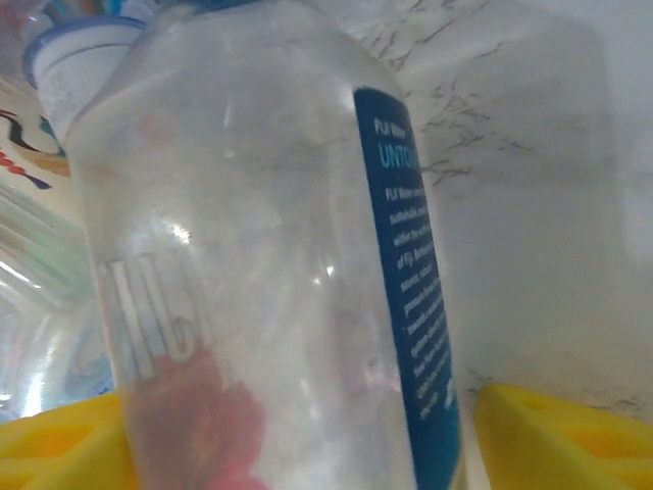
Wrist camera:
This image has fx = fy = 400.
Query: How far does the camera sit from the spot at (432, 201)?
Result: around 9.2cm
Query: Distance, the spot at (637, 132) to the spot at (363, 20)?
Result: around 6.0cm
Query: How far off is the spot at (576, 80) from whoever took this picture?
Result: around 7.4cm
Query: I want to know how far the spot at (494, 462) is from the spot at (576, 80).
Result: around 7.8cm
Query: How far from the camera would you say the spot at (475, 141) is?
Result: around 8.5cm
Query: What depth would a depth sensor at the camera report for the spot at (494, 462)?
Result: around 8.4cm
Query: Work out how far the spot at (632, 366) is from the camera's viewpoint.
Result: around 7.7cm
